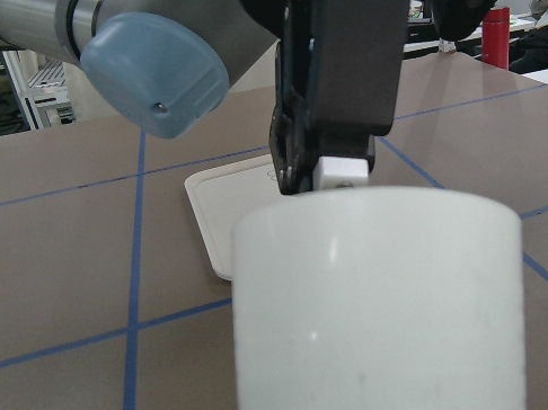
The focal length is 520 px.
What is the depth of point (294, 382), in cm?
13.1
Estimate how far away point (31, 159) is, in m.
0.99
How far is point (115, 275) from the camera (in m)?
0.60
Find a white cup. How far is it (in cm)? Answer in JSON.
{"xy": [380, 317], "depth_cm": 12.7}
